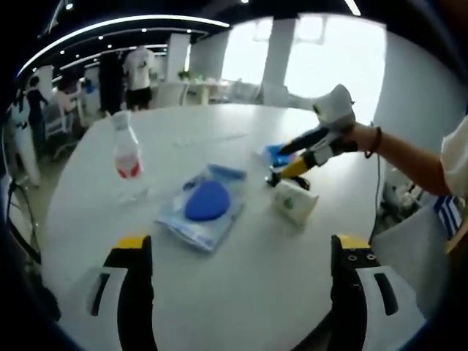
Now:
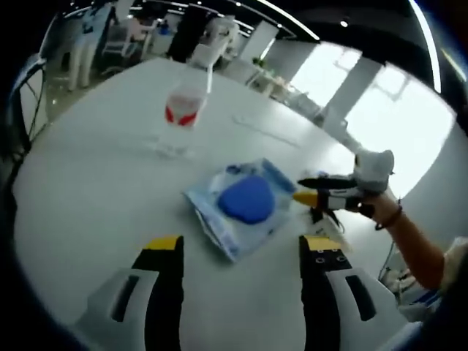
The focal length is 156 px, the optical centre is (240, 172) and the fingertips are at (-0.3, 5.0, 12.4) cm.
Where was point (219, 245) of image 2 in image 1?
[194, 243]
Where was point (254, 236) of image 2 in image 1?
[221, 226]
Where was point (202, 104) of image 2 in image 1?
[138, 153]
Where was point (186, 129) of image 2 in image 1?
[138, 176]
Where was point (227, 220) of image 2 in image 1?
[195, 224]
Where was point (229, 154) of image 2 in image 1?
[181, 175]
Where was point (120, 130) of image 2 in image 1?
[95, 200]
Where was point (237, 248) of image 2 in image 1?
[210, 239]
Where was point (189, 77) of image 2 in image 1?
[120, 138]
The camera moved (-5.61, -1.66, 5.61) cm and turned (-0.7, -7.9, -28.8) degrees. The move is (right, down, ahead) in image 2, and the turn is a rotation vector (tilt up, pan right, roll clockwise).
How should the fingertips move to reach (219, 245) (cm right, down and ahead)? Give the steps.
In image 1: (194, 243)
Lens distortion: large, but it has little effect on this depth
With the camera's turn undone = (194, 243) rotated by (0.7, 7.9, 28.8) degrees = (190, 214)
Shift in y = 214 - 245 = -31 px
Pixels from centre = 214 - 172 = 42 px
Depth = (focal length × move down - pixels from centre × move ahead) / shift = (156 × (-1.66) - 42 × 5.61) / (-31) = (-258.96 - 235.62) / (-31) = -494.58 / (-31) = 16.0 cm
Right of the camera ≈ -2.4 cm
Down from the camera ≈ 8.2 cm
Offset = (right, down, depth) - fingertips = (-2.4, 8.2, 16.0) - (-0.3, 5.0, 12.4) = (-2.1, 3.2, 3.6) cm
Would the fingertips close on that exact spot? no
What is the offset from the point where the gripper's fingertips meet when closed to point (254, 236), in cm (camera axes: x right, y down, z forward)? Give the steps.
In image 1: (221, 226)
Lens distortion: too large to triangulate
Depth by eye ≈ 19.6 cm
Right of the camera ≈ 2.0 cm
Down from the camera ≈ 8.6 cm
Offset = (right, down, depth) - fingertips = (2.0, 8.6, 19.6) - (-0.3, 5.0, 12.4) = (2.3, 3.6, 7.2) cm
Would the fingertips close on that exact spot? no
